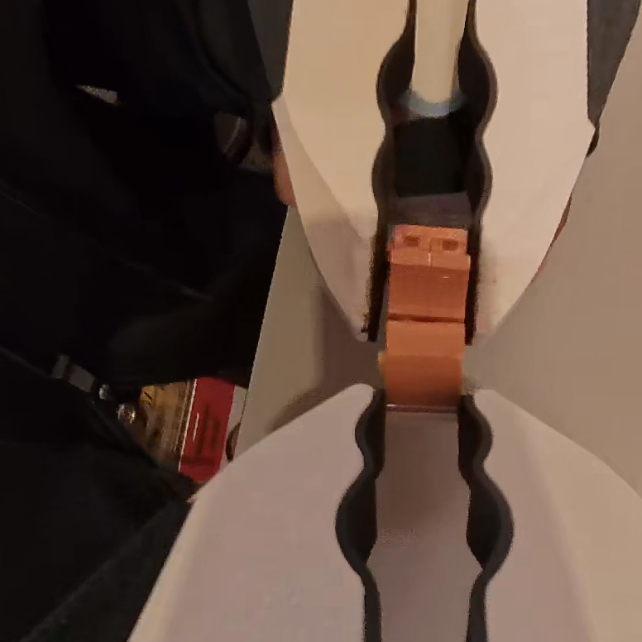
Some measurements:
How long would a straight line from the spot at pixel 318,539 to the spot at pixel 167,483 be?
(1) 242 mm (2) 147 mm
(1) 242 mm
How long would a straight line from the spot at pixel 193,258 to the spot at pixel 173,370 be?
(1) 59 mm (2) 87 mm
(1) 59 mm
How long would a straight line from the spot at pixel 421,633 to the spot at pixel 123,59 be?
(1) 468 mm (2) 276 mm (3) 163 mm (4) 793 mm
(2) 276 mm
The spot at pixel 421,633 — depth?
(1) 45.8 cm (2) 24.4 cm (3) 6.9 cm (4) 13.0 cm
(2) 24.4 cm
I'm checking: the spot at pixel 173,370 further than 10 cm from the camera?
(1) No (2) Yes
(2) Yes
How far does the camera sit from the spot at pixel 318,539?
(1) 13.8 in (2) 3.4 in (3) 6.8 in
(2) 3.4 in
